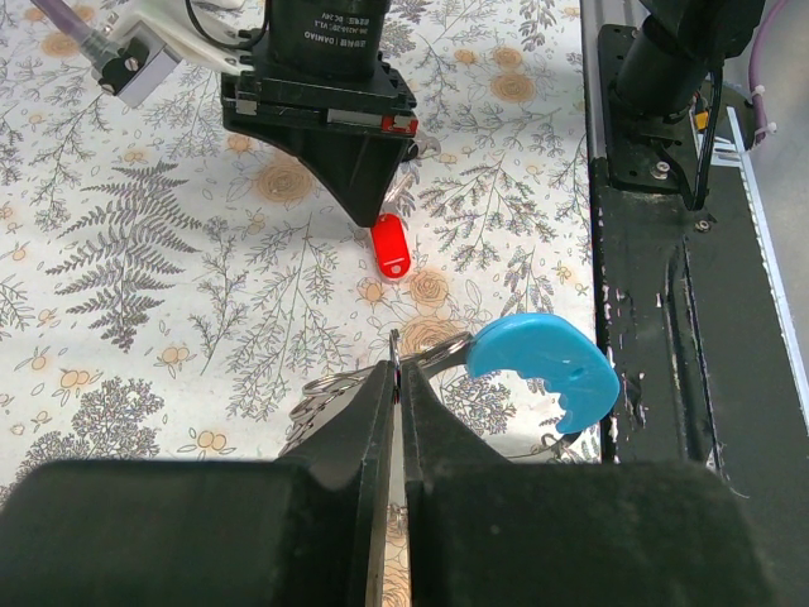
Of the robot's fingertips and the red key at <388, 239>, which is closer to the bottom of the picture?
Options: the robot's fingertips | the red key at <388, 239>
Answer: the robot's fingertips
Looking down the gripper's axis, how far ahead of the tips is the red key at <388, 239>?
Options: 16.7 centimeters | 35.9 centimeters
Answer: 16.7 centimeters
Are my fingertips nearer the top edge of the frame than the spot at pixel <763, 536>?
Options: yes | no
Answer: yes
